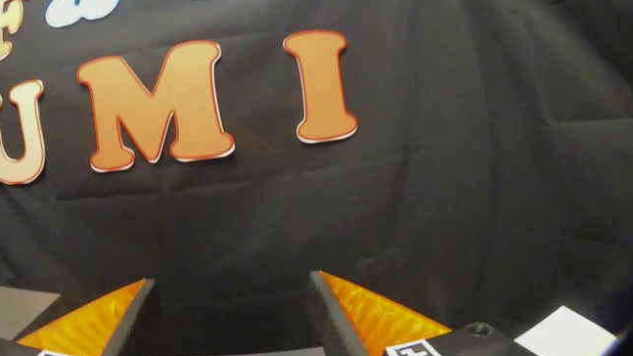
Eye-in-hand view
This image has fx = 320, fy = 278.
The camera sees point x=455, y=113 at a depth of 0.91m.
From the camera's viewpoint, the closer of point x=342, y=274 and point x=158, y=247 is point x=158, y=247.
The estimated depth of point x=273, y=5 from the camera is 0.74m.
